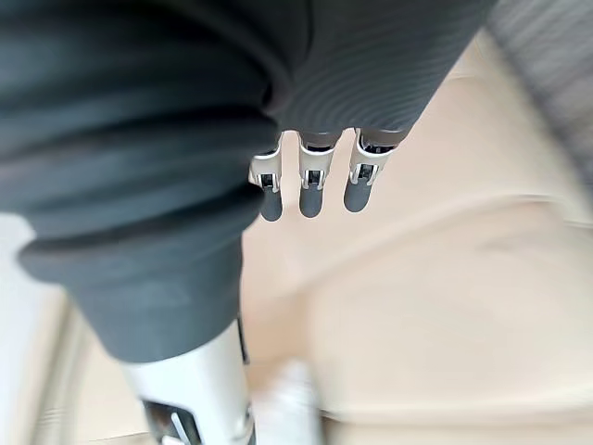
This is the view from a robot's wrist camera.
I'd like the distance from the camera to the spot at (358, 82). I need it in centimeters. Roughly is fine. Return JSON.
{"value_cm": 7}

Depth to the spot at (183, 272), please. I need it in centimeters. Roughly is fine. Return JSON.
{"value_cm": 6}

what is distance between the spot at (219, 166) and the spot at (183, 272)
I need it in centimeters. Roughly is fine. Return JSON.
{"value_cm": 2}

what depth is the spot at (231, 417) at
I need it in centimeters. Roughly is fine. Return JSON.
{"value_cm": 7}

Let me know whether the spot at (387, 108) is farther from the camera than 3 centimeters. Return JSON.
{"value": true}

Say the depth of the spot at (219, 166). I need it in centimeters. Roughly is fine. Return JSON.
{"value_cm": 5}

